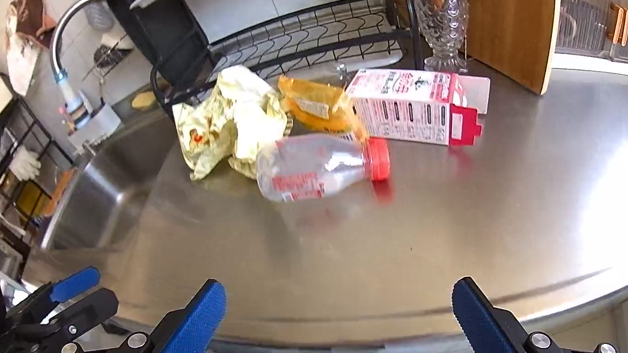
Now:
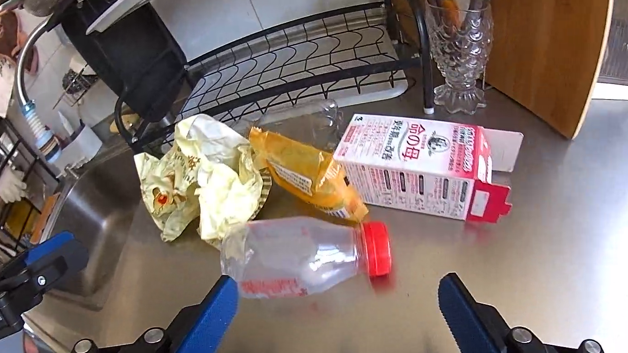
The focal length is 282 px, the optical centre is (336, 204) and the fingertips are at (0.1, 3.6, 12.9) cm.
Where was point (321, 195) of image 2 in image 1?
[335, 118]
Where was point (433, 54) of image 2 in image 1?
[420, 28]
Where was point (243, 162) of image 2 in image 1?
[271, 105]
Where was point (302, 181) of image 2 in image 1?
[321, 108]
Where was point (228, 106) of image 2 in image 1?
[256, 69]
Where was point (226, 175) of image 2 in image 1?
[258, 111]
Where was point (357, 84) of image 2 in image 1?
[361, 53]
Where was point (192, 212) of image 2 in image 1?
[223, 151]
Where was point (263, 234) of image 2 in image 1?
[289, 149]
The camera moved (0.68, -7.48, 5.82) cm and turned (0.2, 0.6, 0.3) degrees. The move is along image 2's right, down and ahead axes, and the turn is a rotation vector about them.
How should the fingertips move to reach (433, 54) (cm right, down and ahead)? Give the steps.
In image 1: (420, 28)
Lens distortion: too large to triangulate
Estimated depth ≈ 25.7 cm
Right of the camera ≈ 10.3 cm
Down from the camera ≈ -16.0 cm
Offset = (right, down, depth) − fingertips = (10.3, -16.0, 25.7) − (0.1, 3.6, 12.9) = (10.2, -19.6, 12.8) cm
Between the fingers? no
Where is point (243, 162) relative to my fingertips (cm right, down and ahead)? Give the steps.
In image 1: (271, 105)
Lens distortion: too large to triangulate
Estimated depth ≈ 24.7 cm
Right of the camera ≈ -8.6 cm
Down from the camera ≈ -3.8 cm
Offset = (right, down, depth) − fingertips = (-8.6, -3.8, 24.7) − (0.1, 3.6, 12.9) = (-8.7, -7.4, 11.8) cm
Between the fingers? no
